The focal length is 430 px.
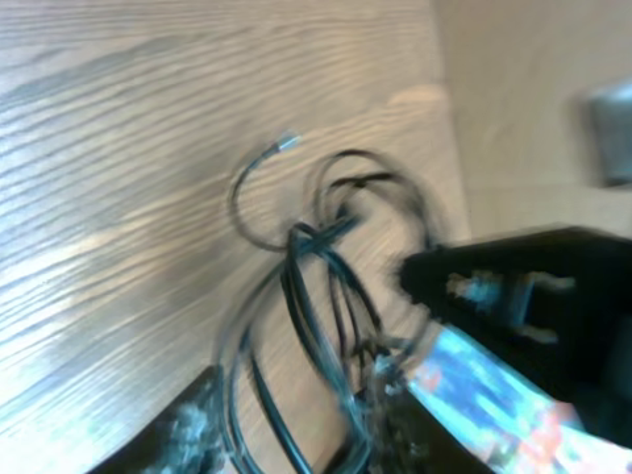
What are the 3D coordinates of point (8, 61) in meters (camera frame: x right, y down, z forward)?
(-0.189, -0.108, 0.255)

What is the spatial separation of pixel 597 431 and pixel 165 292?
29.3 cm

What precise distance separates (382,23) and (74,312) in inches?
22.19

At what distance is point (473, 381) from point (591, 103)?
1061 mm

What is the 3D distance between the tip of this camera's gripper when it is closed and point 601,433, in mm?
120

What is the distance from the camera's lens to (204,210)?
373 mm

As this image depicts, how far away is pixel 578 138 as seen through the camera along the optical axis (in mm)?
743

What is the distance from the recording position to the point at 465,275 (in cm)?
18.8

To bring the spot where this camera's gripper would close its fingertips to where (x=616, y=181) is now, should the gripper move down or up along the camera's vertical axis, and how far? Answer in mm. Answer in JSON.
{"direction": "up", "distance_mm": 57}

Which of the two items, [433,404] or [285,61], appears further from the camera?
[433,404]

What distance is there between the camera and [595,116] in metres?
0.183

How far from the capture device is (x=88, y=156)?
29.4 cm

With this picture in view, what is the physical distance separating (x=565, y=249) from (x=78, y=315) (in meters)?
0.290

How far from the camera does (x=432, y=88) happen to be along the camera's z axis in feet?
2.527

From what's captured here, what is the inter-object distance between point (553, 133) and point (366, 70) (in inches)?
15.38

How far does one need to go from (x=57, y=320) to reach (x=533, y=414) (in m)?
1.109

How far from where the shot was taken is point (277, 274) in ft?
1.463

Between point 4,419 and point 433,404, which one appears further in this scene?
point 433,404

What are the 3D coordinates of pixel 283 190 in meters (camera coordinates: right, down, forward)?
(-0.034, -0.050, 0.454)

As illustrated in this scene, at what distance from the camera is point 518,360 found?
0.175m

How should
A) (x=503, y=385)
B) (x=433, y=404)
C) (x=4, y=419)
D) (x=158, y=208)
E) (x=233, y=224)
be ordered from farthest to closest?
1. (x=433, y=404)
2. (x=503, y=385)
3. (x=233, y=224)
4. (x=158, y=208)
5. (x=4, y=419)

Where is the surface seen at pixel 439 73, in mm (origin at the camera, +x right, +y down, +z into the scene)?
(227, -302, 793)

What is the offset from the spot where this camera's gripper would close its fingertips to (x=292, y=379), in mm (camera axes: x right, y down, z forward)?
(-22, 122, 370)

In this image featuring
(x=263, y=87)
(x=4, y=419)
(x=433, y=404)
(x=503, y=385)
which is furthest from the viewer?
(x=433, y=404)

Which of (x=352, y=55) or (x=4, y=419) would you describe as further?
(x=352, y=55)

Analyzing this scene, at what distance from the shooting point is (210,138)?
378mm

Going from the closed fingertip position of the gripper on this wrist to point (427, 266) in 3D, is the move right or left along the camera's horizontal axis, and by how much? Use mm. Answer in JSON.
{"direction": "right", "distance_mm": 54}
